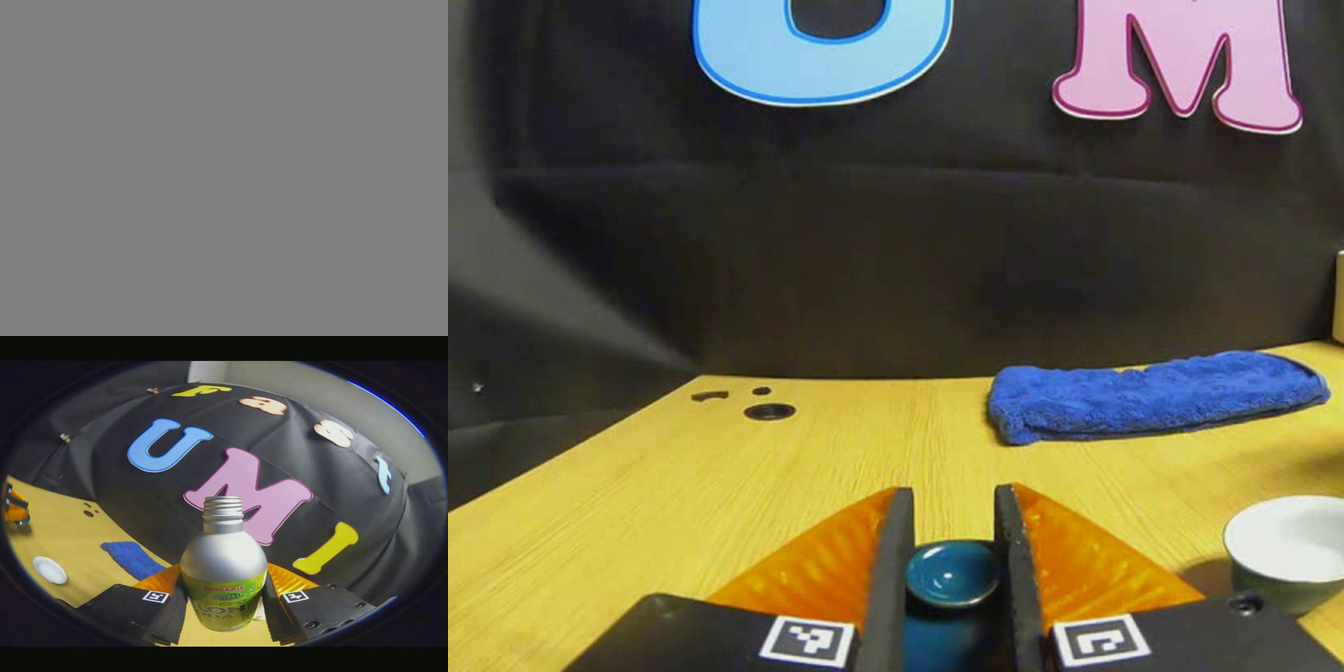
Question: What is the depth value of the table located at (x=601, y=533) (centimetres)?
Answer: 25.5 centimetres.

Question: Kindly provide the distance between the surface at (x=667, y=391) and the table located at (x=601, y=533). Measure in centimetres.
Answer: 37.9 centimetres.

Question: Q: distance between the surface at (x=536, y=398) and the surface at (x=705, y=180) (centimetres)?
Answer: 38.8 centimetres.

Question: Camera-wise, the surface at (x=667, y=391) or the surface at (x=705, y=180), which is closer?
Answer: The surface at (x=705, y=180).

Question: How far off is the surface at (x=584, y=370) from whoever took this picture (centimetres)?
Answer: 56.9 centimetres.

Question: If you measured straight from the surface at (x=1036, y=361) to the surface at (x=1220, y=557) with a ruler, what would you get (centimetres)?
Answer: 40.3 centimetres.

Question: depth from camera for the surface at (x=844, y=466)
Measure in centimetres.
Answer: 39.0 centimetres.

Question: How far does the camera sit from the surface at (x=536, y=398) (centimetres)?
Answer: 54.7 centimetres.

